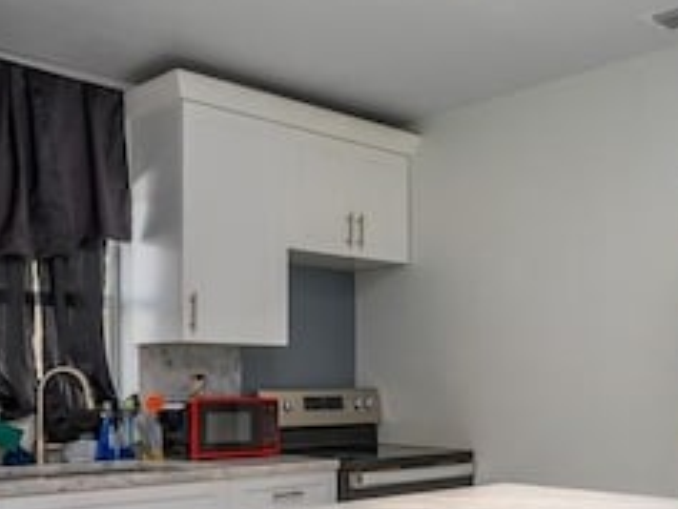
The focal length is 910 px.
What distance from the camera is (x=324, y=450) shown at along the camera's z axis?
13.1 ft

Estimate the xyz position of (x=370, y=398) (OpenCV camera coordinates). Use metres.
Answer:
(0.14, 0.70, 4.33)

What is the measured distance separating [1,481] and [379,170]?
231 centimetres

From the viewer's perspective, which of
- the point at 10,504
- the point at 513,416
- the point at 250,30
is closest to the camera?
the point at 10,504

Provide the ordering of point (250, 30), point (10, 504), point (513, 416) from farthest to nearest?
point (513, 416)
point (250, 30)
point (10, 504)

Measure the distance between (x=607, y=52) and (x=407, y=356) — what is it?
5.09 feet

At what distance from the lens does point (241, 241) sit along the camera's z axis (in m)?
3.65

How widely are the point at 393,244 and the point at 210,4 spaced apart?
5.21ft

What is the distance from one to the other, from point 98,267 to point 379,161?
4.67ft

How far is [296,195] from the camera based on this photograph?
387 centimetres

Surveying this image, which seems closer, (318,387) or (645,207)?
(645,207)

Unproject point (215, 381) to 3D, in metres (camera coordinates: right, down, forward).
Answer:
(-0.55, 0.57, 3.93)

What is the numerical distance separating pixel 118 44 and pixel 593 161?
74.1 inches

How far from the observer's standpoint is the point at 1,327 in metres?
3.22

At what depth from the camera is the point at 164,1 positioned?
3.02 metres

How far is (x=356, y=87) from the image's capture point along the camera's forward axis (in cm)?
393

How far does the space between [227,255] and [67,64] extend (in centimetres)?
94

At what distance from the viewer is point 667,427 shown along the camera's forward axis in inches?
133

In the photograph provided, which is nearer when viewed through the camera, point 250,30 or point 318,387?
point 250,30

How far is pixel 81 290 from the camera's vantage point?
11.3 ft

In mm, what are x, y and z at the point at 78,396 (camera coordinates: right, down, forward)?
(-1006, 546, 3373)

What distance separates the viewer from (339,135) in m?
4.07
